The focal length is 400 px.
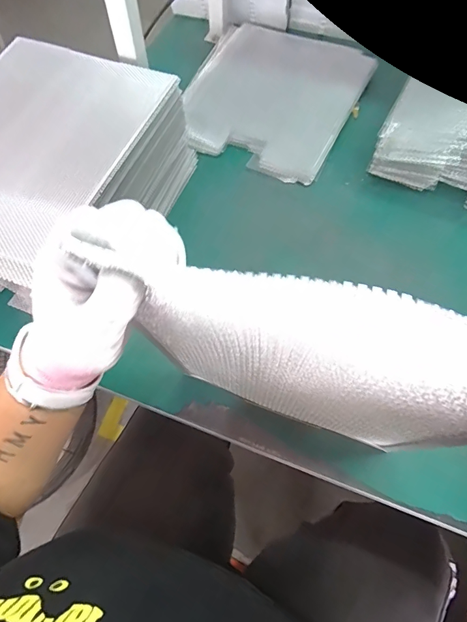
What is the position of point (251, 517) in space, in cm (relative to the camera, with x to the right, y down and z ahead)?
(4.8, 55.0, 105.8)

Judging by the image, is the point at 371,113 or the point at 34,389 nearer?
the point at 34,389

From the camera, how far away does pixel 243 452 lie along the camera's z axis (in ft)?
3.539

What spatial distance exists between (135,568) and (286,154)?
0.583 metres

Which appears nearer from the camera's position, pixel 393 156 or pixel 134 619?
pixel 134 619

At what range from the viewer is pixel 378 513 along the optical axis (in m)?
0.642

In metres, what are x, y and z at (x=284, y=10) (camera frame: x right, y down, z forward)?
(0.103, -0.604, 0.797)

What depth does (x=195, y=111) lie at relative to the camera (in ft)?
2.233

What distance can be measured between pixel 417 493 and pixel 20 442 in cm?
40.3

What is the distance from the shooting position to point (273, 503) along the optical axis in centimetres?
105.7

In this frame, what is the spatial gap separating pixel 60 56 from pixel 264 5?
48.7 centimetres

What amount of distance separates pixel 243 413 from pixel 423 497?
217mm

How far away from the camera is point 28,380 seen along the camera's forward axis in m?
0.266

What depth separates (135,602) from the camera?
255 millimetres

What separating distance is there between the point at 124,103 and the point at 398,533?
0.736m

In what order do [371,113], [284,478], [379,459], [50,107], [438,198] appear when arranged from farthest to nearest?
[284,478], [371,113], [438,198], [50,107], [379,459]

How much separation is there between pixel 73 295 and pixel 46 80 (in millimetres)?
432

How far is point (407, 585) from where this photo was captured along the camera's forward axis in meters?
0.527

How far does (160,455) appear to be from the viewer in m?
0.603

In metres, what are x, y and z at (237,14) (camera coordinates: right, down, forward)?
(0.007, -0.603, 0.808)

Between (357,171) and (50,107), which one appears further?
(357,171)

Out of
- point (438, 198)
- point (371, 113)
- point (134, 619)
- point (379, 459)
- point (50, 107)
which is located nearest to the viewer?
point (134, 619)

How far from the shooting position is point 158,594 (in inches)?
10.55
